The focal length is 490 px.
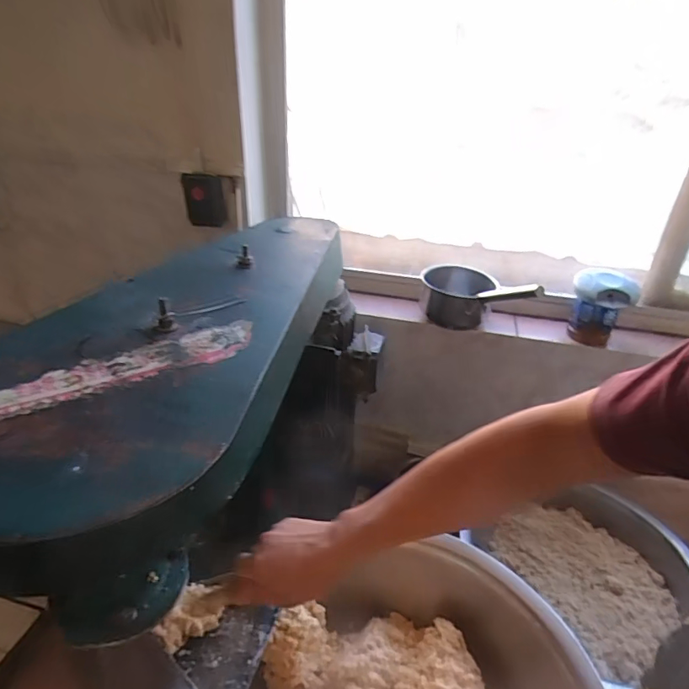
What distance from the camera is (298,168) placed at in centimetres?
150.9

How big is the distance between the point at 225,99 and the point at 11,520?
89.2 centimetres

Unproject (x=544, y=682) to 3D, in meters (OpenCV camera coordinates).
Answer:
(0.291, 0.491, 0.705)

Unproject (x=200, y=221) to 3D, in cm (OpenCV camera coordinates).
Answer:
(-30.4, -26.1, 102.6)

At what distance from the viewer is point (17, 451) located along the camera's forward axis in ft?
1.243

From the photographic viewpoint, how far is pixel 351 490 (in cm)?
124.5

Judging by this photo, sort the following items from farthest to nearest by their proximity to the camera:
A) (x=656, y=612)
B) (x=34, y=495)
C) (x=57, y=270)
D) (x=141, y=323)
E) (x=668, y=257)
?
(x=57, y=270) → (x=668, y=257) → (x=656, y=612) → (x=141, y=323) → (x=34, y=495)

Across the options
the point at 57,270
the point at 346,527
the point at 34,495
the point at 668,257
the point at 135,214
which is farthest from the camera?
the point at 57,270

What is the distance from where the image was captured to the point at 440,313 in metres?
1.008

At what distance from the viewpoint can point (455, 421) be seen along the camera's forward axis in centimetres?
123.8

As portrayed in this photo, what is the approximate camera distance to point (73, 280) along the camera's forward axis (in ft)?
4.093

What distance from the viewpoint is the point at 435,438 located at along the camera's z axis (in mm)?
1262

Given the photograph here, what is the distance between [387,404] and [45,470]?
0.915 metres

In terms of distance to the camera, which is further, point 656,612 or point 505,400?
point 505,400

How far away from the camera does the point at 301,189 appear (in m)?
1.502

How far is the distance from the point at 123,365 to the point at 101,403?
0.062m

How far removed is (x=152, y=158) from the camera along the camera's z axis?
1.019 metres

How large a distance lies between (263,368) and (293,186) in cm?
121.5

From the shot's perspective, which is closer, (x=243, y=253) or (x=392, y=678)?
(x=392, y=678)

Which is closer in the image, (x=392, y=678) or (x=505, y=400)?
(x=392, y=678)

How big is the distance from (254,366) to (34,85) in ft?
3.198

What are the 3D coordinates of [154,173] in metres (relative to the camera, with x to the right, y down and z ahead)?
(-0.402, -0.363, 1.027)

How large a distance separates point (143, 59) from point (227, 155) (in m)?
0.226
